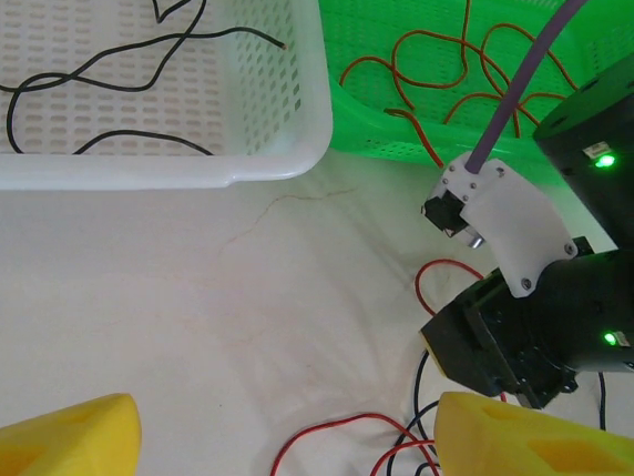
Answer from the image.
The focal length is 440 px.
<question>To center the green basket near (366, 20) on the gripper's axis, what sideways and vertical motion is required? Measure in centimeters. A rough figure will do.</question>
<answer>8 cm to the right, then 9 cm up</answer>
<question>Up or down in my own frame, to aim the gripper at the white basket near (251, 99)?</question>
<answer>up</answer>
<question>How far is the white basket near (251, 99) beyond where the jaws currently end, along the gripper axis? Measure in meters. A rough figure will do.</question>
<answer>~0.26 m</answer>
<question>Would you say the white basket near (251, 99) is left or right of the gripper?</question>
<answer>left</answer>
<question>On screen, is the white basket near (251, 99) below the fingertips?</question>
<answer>no</answer>
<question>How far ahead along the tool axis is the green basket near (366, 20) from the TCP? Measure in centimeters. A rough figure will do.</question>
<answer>~39 cm</answer>
